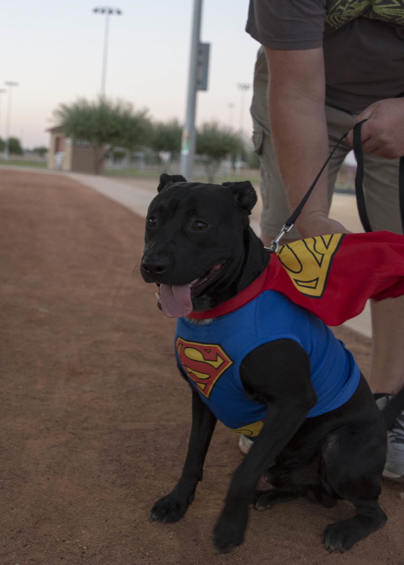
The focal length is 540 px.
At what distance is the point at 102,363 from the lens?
407 centimetres

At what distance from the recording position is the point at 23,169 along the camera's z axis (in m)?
33.1

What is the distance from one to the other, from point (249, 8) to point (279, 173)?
0.93 metres

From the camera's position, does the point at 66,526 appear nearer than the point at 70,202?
Yes

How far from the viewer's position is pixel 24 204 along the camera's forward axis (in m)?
12.6

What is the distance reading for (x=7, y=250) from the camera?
809 centimetres

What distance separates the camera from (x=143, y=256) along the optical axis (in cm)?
212

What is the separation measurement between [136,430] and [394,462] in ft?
4.61

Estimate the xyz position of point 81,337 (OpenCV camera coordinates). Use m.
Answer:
(-1.03, 0.47, 4.63)

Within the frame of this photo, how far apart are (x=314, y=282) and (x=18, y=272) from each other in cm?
541

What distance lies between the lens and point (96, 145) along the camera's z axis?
144 ft

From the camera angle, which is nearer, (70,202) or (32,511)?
(32,511)

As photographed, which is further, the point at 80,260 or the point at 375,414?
the point at 80,260

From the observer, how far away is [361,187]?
2.67 metres

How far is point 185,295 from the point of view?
2.08 m

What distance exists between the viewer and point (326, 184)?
276 centimetres

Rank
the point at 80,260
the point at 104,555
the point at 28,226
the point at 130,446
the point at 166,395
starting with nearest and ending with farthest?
the point at 104,555, the point at 130,446, the point at 166,395, the point at 80,260, the point at 28,226

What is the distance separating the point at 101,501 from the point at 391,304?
1.88 meters

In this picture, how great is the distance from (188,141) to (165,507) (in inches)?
482

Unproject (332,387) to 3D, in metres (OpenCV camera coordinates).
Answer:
(0.54, 0.44, 2.27)

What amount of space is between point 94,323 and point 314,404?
133 inches

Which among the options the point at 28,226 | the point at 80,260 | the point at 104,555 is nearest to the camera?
the point at 104,555

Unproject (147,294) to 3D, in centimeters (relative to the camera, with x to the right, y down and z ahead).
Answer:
(-66, 14, 654)
